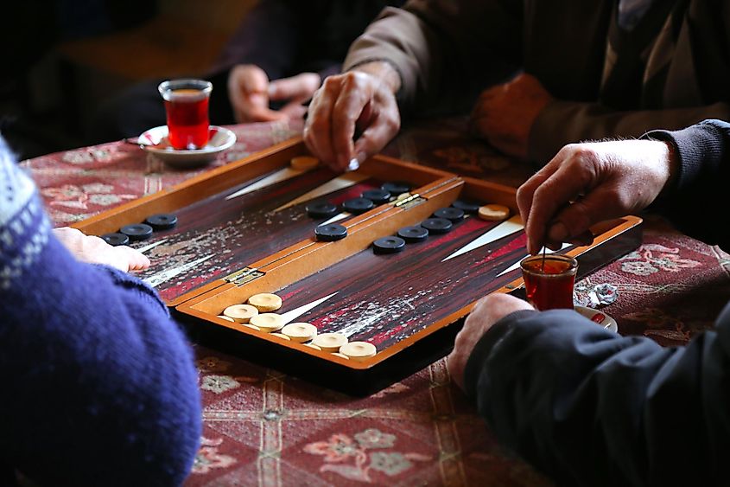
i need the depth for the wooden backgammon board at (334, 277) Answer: 1.46 metres.
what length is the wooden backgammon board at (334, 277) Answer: 0.54 metres.
